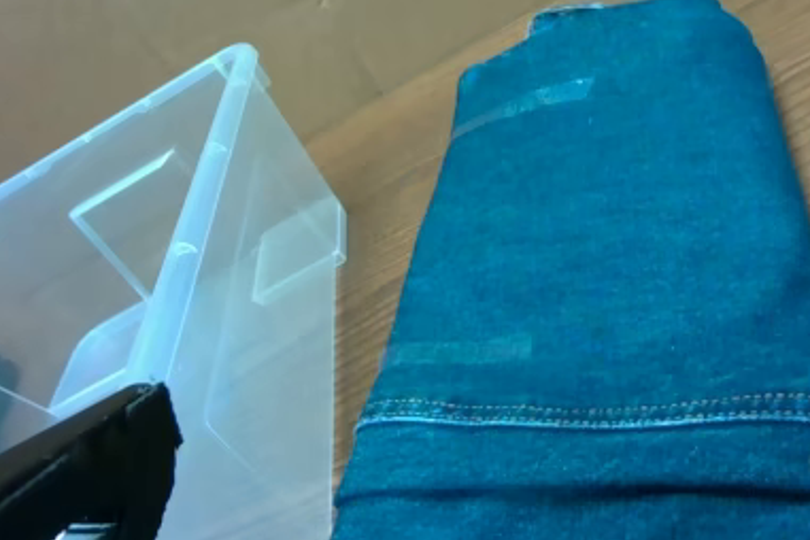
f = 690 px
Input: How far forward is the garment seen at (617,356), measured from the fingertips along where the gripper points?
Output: 12.5 centimeters
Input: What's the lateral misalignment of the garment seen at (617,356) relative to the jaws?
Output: 4.3 centimeters right
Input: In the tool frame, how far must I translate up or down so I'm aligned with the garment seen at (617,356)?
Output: 9.1 centimeters down
